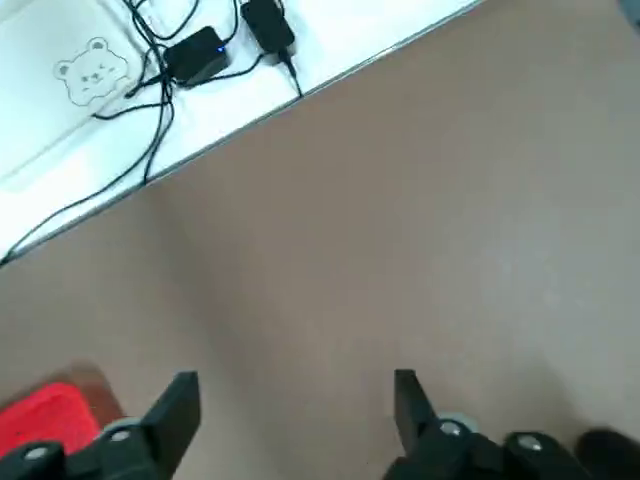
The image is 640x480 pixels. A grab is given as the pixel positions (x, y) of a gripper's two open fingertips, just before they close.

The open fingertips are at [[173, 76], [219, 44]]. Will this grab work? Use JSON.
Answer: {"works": false, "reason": "too_narrow"}

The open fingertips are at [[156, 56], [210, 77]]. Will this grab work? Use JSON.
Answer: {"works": false, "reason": "slips"}

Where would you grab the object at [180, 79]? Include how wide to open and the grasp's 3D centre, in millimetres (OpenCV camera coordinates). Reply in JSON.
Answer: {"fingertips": [[182, 35], [209, 85]], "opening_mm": 80, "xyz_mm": [-182, -263, 559]}

